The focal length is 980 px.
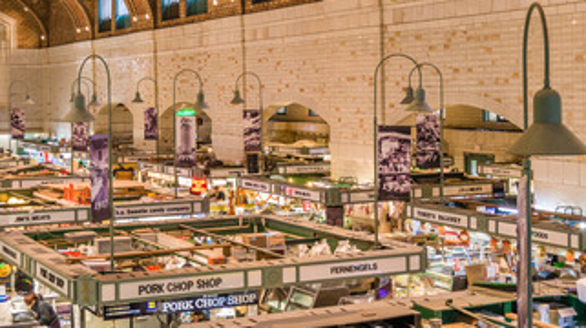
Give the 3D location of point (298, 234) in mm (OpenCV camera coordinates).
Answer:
(60, 860, 11992)

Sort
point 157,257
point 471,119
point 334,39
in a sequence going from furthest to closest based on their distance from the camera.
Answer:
1. point 471,119
2. point 334,39
3. point 157,257

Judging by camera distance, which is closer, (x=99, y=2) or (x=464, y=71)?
(x=464, y=71)

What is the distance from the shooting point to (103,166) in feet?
35.3

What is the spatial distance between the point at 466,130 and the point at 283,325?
784 inches

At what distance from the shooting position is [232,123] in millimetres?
27284

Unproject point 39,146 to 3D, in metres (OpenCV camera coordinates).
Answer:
(-8.21, -0.56, 31.29)

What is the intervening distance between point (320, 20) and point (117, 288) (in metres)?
15.4

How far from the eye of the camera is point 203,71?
2896 cm

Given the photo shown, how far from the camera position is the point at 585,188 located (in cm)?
1678

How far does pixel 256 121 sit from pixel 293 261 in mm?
10487

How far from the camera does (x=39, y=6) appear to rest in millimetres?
44753

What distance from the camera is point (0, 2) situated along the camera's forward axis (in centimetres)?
4469

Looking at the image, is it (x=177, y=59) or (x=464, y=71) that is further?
(x=177, y=59)

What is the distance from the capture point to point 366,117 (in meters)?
21.5

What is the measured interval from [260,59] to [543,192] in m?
10.4

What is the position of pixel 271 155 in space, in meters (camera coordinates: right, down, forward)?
(-0.57, -0.21, 24.95)

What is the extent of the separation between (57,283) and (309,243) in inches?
140

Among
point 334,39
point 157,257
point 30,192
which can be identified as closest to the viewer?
point 157,257

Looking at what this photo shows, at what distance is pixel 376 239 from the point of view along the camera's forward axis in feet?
35.3

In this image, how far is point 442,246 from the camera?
1637 centimetres

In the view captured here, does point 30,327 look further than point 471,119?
No

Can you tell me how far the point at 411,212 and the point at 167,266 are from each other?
15.9 ft
